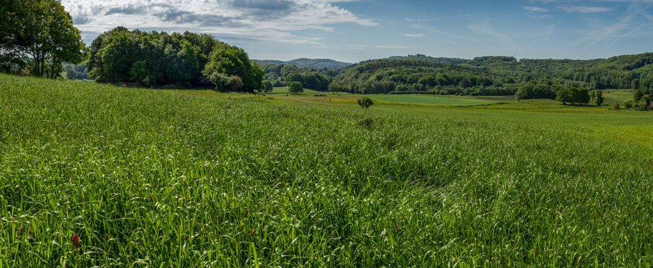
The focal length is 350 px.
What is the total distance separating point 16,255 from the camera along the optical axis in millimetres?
3460

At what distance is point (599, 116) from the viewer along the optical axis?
59.2 meters

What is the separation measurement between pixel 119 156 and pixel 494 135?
1807 centimetres

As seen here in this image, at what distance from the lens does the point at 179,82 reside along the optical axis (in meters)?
75.4

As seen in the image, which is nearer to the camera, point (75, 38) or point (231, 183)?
point (231, 183)

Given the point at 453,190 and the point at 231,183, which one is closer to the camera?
the point at 231,183

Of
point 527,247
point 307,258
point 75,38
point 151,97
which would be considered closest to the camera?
point 307,258

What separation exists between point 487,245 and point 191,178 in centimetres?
510

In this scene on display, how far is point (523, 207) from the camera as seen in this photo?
698cm

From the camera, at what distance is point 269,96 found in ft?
230

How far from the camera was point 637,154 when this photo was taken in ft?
57.8

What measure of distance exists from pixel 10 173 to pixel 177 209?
3.11m

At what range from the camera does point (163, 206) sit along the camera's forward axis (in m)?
4.70

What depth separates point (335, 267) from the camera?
165 inches

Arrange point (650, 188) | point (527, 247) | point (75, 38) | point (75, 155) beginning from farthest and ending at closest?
1. point (75, 38)
2. point (650, 188)
3. point (75, 155)
4. point (527, 247)

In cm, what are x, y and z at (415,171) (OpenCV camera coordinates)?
(239, 100, 930)

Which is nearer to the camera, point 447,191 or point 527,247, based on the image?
point 527,247

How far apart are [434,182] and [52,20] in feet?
170

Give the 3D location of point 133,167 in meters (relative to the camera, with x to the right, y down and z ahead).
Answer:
(-3.63, 0.63, 6.47)

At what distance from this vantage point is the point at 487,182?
876 centimetres

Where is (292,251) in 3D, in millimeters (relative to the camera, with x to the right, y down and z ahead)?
(-429, 1450, 4307)

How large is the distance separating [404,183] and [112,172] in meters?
6.01

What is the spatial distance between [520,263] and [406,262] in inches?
63.1
